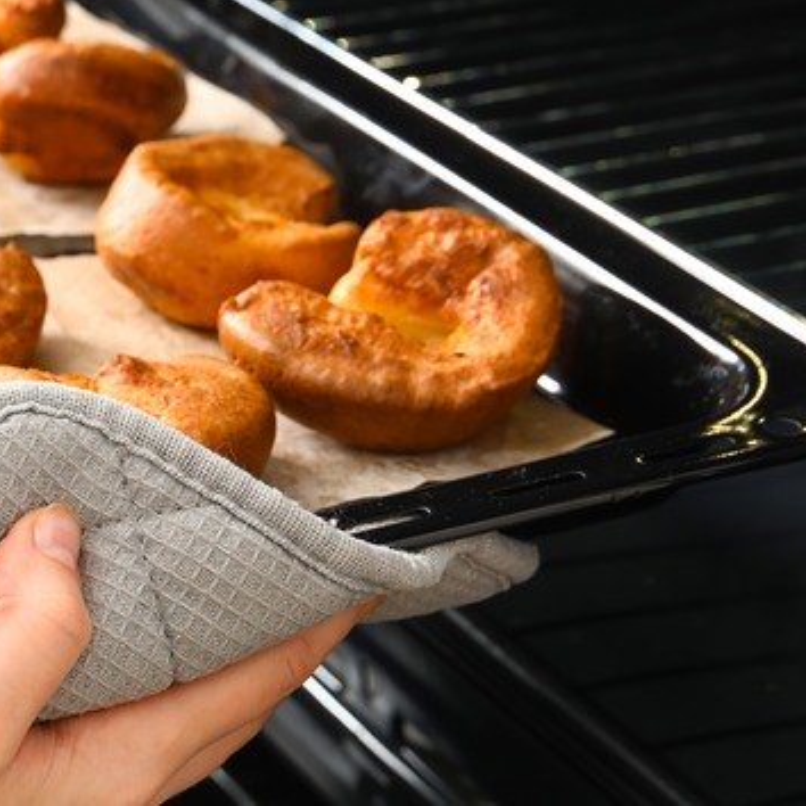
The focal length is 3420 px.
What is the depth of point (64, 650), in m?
0.712
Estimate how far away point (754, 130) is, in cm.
101.4
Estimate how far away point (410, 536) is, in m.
0.766
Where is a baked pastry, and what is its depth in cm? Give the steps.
Location: (404, 331)
Edges: (244, 367), (558, 299)
Size in the image = √((558 − 244)² + (367 − 299)²) = 321 px
True size ≈ 8.0 cm
Distance from the camera = focal length × true size / size in the image = 3420 × 8.0 / 321 = 85.2 cm
